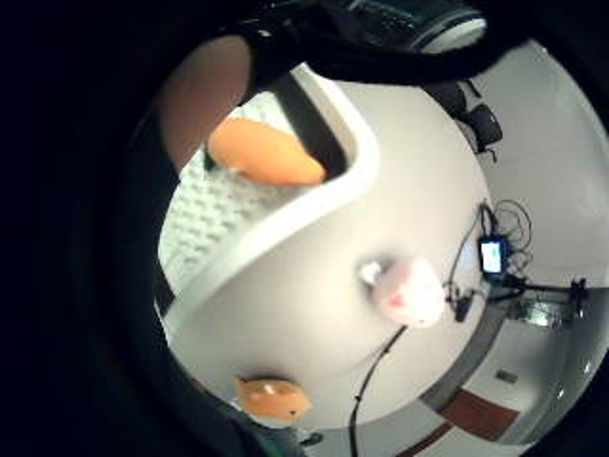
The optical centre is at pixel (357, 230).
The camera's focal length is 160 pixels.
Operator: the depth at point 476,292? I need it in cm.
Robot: ~40.1 cm
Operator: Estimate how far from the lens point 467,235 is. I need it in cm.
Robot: ~39.8 cm
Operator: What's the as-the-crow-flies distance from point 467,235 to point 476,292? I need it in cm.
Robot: ~21.0 cm
